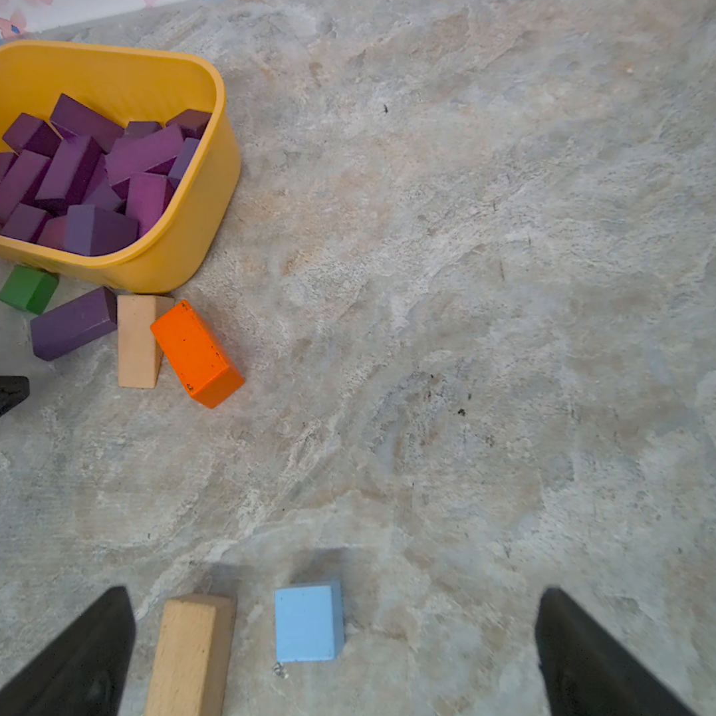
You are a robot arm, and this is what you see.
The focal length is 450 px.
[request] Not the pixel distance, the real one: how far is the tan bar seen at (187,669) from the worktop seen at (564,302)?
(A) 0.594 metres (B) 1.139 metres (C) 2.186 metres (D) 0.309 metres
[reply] D
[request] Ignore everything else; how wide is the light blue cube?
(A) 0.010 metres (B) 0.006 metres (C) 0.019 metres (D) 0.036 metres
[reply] D
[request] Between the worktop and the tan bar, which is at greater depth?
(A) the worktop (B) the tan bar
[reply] A
